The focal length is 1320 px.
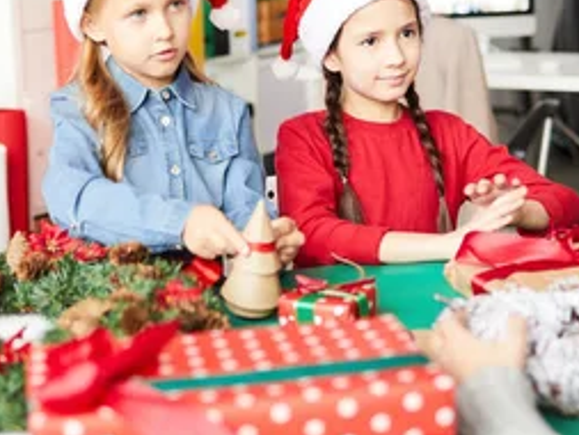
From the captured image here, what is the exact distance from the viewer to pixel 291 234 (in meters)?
1.75

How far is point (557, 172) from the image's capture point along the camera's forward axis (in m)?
6.97

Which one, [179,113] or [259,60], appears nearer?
[179,113]

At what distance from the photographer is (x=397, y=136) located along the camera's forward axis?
232 cm

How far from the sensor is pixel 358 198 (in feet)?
7.40

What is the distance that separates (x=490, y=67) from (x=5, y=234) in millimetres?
2048

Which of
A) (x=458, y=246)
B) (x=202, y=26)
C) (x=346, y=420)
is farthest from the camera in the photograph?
(x=202, y=26)

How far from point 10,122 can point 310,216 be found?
239cm

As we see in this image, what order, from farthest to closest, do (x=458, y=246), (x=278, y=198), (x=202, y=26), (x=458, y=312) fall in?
(x=202, y=26), (x=278, y=198), (x=458, y=246), (x=458, y=312)

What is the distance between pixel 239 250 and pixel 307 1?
2.89 ft

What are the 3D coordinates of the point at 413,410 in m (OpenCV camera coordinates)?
(0.10, 0.15, 1.07)

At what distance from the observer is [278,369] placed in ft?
3.63

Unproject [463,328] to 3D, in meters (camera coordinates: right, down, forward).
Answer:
(0.17, 0.11, 1.28)

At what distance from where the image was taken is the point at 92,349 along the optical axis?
112cm

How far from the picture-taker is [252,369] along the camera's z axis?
111 cm

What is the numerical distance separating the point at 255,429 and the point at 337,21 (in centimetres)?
134

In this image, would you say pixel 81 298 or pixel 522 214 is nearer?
pixel 81 298

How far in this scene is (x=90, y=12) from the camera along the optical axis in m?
2.30

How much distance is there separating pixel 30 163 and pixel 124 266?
291cm

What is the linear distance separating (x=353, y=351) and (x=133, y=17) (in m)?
1.20

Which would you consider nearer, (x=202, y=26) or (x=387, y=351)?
(x=387, y=351)

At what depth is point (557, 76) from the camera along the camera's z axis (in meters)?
4.80

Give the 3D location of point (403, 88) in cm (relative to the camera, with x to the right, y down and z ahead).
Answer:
(20, -22, 225)
